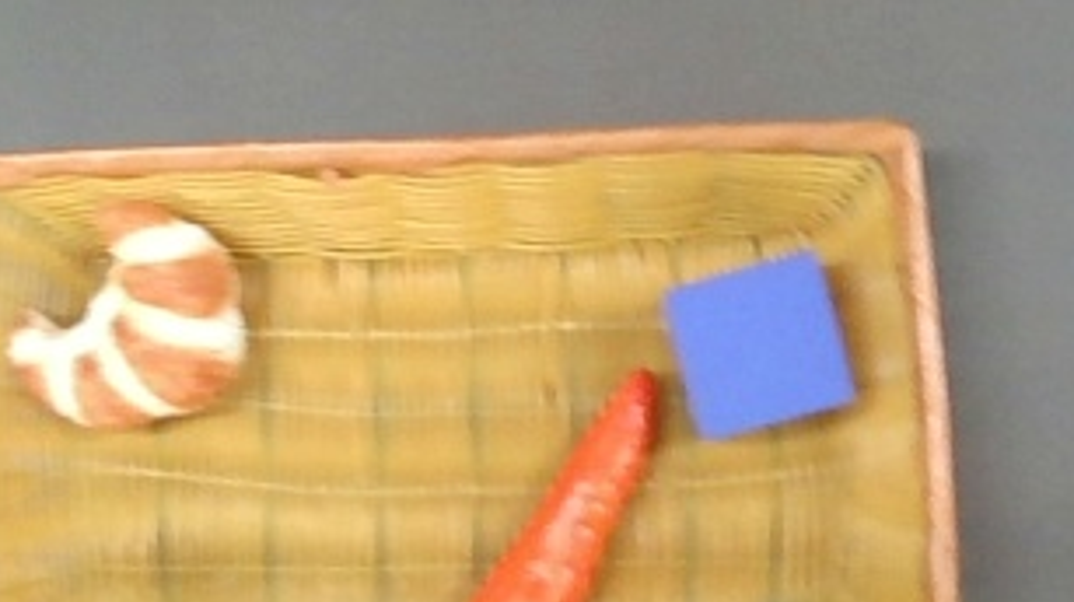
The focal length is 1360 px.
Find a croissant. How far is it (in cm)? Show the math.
Location: (159, 348)
Edges: (76, 423), (211, 235)
Apparent span = √((211 - 76)² + (423 - 235)²) = 231 px
Real span ≈ 9.7 cm
Distance from the camera = focal length × real span / apparent span = 1360 × 9.7 / 231 = 57.1 cm
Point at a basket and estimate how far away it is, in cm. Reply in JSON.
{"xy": [453, 295], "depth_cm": 59.2}
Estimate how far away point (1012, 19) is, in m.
0.581
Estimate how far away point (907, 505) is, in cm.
53.0
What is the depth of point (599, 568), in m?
0.582
